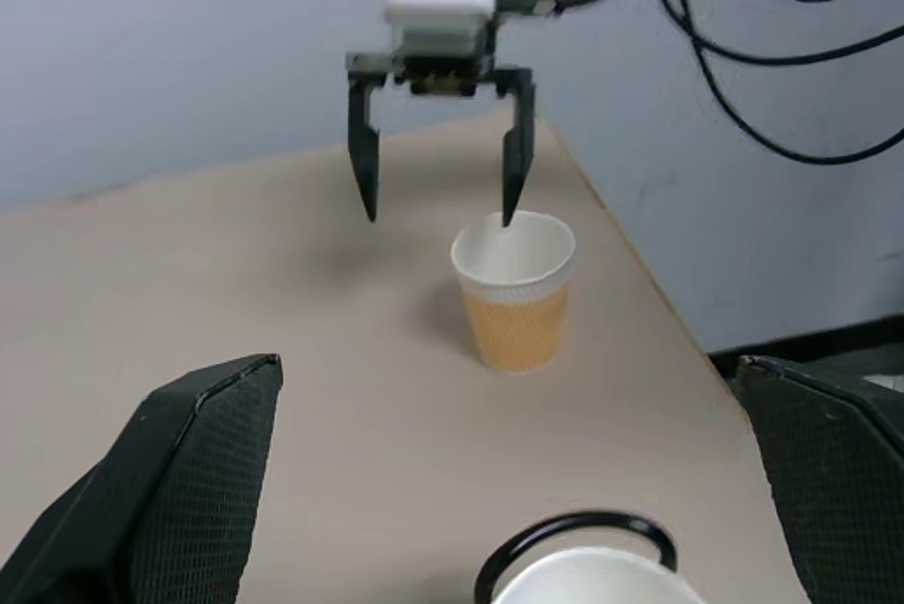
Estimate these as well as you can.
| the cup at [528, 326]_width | 6 centimetres. |
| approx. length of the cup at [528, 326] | 10 centimetres. |
